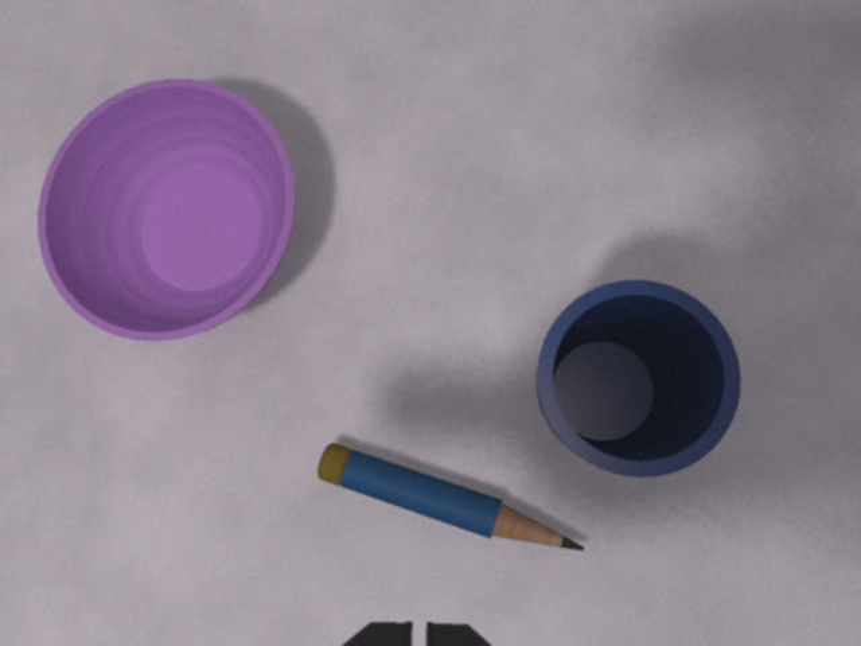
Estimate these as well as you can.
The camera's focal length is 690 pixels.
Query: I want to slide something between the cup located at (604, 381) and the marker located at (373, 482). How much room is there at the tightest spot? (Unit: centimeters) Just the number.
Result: 2.8
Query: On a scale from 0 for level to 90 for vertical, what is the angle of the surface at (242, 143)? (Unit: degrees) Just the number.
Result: 53
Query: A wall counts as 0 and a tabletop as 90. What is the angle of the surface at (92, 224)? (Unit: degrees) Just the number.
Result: 34
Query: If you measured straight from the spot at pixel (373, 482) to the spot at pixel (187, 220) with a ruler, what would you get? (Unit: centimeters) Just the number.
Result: 12.3
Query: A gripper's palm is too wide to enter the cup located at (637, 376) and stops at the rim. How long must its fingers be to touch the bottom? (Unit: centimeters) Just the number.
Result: 7.2
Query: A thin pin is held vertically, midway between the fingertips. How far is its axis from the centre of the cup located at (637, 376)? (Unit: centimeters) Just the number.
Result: 7.2
